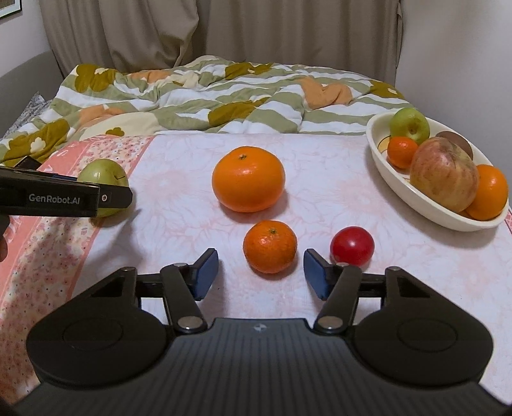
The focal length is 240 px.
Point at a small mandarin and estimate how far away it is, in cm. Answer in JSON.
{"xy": [269, 246], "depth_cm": 14.7}
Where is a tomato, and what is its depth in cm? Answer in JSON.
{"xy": [352, 245], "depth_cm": 14.9}
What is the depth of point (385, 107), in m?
0.74
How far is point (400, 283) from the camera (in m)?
0.08
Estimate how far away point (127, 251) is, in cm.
17.1
